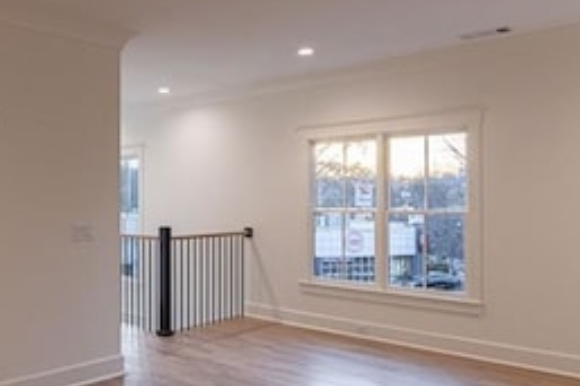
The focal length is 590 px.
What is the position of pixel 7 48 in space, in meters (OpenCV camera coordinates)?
(-1.99, -1.02, 3.82)

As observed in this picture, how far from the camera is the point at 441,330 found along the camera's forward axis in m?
5.91

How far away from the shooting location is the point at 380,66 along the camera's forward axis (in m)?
6.19

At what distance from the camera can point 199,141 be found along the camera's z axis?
7.71m

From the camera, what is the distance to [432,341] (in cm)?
593

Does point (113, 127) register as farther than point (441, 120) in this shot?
No

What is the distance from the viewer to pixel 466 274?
5.82 meters

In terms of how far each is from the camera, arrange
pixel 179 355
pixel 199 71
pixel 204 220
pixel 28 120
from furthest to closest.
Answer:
pixel 204 220 > pixel 199 71 > pixel 179 355 > pixel 28 120

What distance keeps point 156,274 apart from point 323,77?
282 cm

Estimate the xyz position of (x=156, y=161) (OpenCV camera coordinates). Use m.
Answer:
(-1.96, -0.46, 8.21)

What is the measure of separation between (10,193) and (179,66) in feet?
8.79

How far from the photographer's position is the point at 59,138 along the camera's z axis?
4.18m

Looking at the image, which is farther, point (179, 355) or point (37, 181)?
point (179, 355)

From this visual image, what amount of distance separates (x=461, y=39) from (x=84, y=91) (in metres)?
3.29

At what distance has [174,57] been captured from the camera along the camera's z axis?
18.4ft

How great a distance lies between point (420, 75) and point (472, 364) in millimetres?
2687

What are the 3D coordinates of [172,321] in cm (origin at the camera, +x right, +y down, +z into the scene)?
(-134, 142, 634)

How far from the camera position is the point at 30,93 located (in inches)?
156

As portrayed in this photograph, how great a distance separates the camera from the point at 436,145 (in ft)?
20.0

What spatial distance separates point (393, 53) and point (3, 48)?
11.9 feet

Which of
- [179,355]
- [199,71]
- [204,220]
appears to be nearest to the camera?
[179,355]

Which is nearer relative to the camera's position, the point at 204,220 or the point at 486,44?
the point at 486,44

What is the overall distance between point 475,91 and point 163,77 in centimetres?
320
